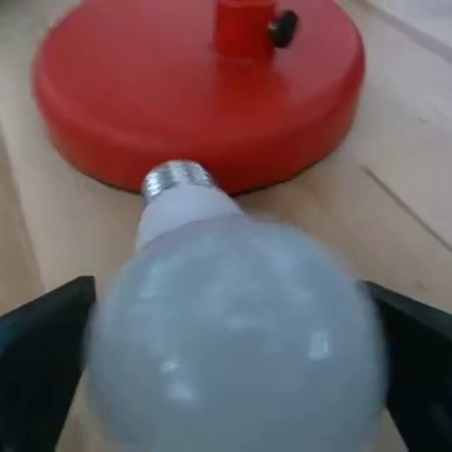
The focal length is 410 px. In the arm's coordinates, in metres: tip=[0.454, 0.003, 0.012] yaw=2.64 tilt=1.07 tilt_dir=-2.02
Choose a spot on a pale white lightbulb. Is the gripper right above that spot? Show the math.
Pale white lightbulb: pixel (237, 364)
Where the gripper would land: (224, 297)
Gap right in the image ≈ 0.001 m
Gap up in the image ≈ -0.031 m
Image right, in the arm's axes = (cos(yaw), sin(yaw)) = (cos(2.64), sin(2.64)) = (-0.877, 0.481)
Image up, in the arm's axes = (-sin(yaw), cos(yaw)) = (-0.481, -0.877)
Move = gap right · image right + gap up · image up = 0.001 · (-0.877, 0.481) + (-0.031) · (-0.481, -0.877) = (0.014, 0.028) m
Goal = tip + move = (0.454, 0.003) + (0.014, 0.028) = (0.468, 0.031) m
Distance to move = √(0.014² + 0.028²) = 0.031 m
Lined up (within 0.02 m)? 0.031 ≥ 0.02, so no
